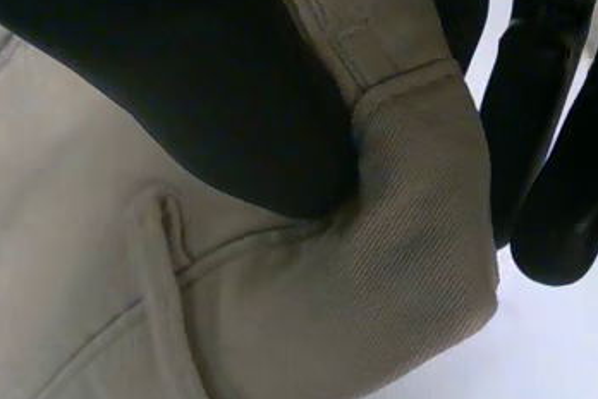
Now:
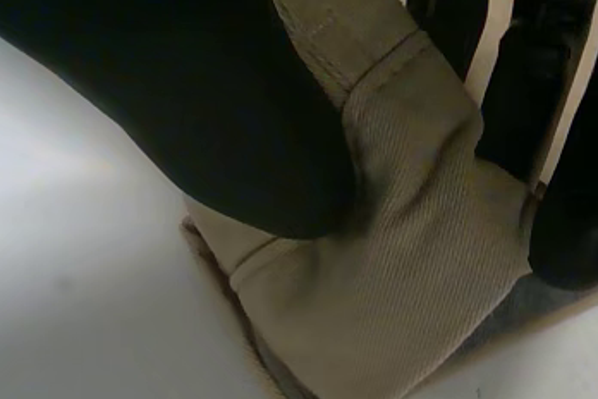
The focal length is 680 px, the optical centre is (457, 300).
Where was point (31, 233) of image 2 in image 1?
out of view
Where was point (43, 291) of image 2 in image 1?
out of view
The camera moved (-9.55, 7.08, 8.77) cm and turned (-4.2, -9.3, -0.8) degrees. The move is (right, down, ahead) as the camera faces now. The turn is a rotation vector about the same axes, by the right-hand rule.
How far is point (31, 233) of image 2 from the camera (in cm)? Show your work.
Same point in image 1: out of view, so can't triangulate
Depth ≈ 15.2 cm
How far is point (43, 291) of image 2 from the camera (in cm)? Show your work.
Same point in image 1: out of view, so can't triangulate
Depth ≈ 14.9 cm
